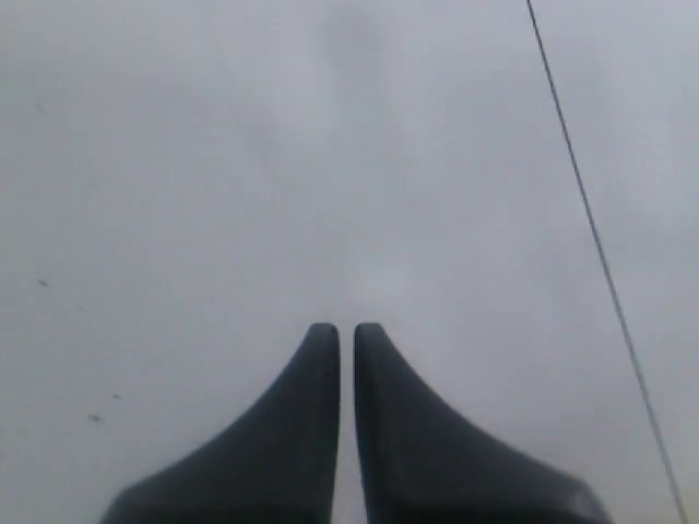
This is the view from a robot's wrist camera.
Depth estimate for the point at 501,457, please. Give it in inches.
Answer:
I'd estimate 2.6 inches.
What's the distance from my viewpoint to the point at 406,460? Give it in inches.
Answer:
I'd say 2.5 inches.
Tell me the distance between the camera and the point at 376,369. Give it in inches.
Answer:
It's about 3.7 inches away.
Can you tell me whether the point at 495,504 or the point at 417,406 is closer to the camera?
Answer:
The point at 495,504 is nearer the lens.
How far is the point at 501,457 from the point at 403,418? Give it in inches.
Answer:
About 0.6 inches apart.
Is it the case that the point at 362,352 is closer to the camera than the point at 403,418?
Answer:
Nope
